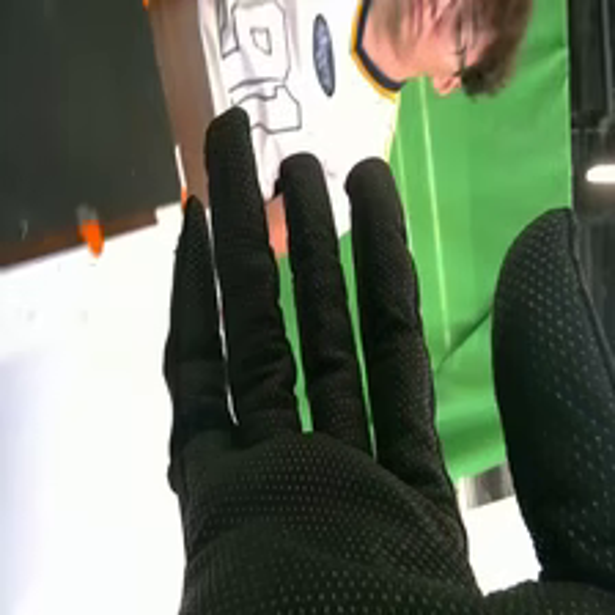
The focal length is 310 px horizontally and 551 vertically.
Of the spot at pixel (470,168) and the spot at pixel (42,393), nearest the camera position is the spot at pixel (42,393).
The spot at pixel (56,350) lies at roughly 16.3 cm from the camera.
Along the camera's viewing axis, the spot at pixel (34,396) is 15.0 cm out.
